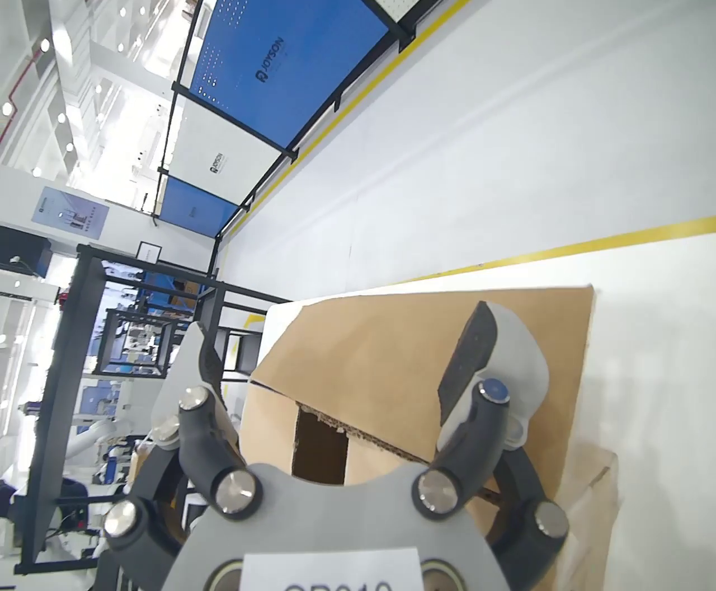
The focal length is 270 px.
So is point (428, 243) further from the camera than 0.5 m, would you say? True or false? true
depth from camera for point (601, 253)
Report lengths in m. Round it. Number only. 0.21
Estimate how far point (641, 187) lies from point (428, 243) in the physical scene. Report lengths in m. Round it. Number only. 0.73
Find how much deeper point (302, 303) is than point (606, 292) in this image. Report lengths in m. Round it. Number only. 0.41
camera to point (578, 28) longer than camera to point (641, 187)? True or false? true
Based on this photo, what's the distance between point (302, 303) and point (606, 292), in m? Round it. Number only. 0.52
Report the depth value at point (268, 86). Report lengths in m. Round it. Number only. 2.16
